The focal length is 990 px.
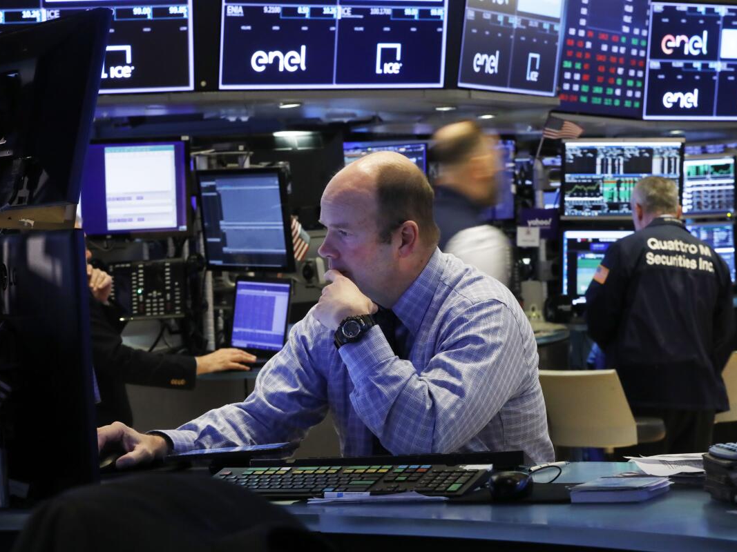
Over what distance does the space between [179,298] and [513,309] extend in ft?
8.13

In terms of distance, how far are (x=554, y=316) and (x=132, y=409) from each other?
8.58ft

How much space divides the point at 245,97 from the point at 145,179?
1.92 ft

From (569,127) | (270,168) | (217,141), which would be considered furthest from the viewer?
(569,127)

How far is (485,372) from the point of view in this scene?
1.99 m

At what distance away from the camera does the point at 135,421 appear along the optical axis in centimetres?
441

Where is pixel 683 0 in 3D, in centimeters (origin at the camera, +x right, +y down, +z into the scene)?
(189, -165, 597)

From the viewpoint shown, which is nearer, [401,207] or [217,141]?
[401,207]

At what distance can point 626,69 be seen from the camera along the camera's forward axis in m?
5.93

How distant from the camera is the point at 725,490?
156 centimetres

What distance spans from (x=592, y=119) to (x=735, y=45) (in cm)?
108

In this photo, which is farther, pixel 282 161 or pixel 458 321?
pixel 282 161

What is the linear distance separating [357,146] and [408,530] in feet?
14.0

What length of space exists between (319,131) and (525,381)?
2.97 m

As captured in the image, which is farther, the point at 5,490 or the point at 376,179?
the point at 376,179

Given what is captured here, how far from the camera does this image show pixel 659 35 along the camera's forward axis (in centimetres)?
598

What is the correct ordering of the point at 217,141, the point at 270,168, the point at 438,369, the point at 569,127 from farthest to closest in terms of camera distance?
the point at 569,127, the point at 217,141, the point at 270,168, the point at 438,369

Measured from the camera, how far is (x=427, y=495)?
64.3 inches

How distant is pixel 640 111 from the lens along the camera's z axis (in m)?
6.05

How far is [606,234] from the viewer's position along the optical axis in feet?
19.5

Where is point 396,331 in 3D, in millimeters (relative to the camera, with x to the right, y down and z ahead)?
(63, 124, 2212)

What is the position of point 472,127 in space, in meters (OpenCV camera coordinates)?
(0.40, -0.57, 3.82)

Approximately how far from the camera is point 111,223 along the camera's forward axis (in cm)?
432
